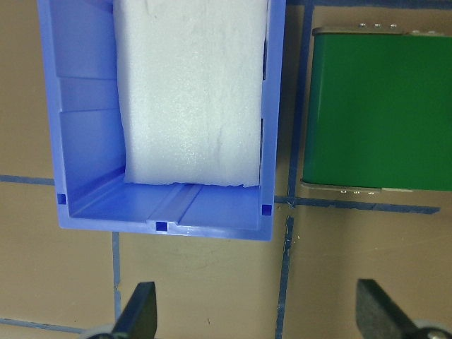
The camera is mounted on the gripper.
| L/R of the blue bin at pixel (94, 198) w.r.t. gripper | Left. |
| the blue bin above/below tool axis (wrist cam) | Up: 7 millimeters. |
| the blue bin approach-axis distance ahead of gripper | 190 millimeters. |
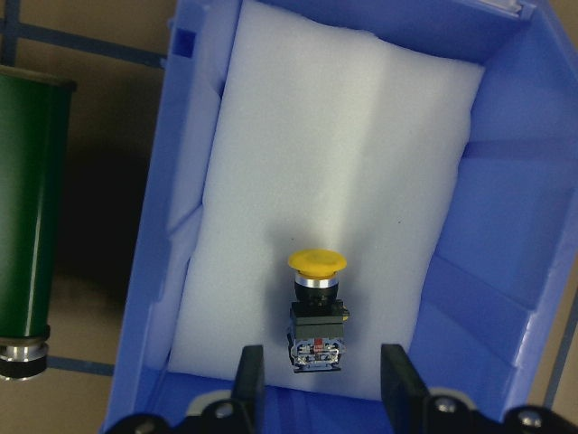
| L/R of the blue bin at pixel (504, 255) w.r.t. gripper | Right. |
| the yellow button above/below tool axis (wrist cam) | Up: 14 millimeters. |
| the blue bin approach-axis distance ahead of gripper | 84 millimeters. |
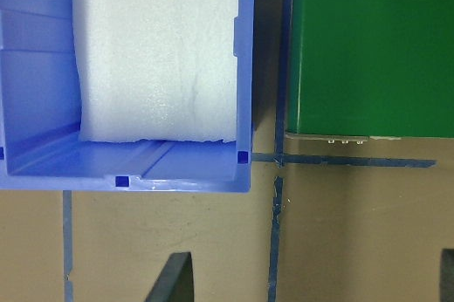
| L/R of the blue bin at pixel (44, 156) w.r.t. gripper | Left. |
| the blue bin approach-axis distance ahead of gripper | 201 millimeters. |
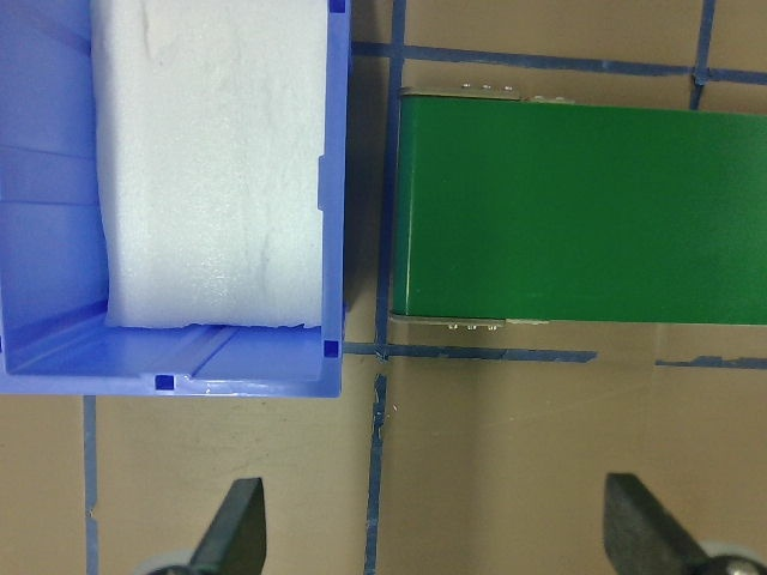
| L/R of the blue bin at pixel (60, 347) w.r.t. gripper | Left. |
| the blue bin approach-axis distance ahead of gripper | 202 millimeters. |
